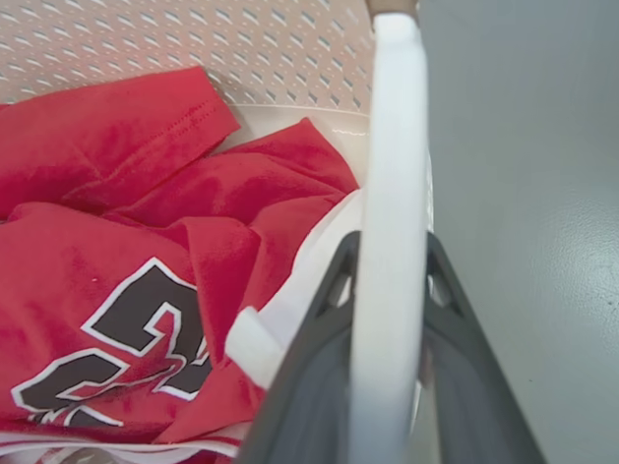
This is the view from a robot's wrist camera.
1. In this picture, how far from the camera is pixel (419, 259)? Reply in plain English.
In camera coordinates, pixel (419, 259) has a depth of 7.9 centimeters.
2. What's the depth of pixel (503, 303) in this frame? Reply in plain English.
The distance between the camera and pixel (503, 303) comes out to 21.0 centimeters.
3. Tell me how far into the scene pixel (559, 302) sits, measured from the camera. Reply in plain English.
Pixel (559, 302) has a depth from the camera of 20.1 centimeters.
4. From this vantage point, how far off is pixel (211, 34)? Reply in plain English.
The camera is separated from pixel (211, 34) by 20.0 centimeters.
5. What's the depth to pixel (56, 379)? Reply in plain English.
Pixel (56, 379) is at a depth of 20.9 centimeters.
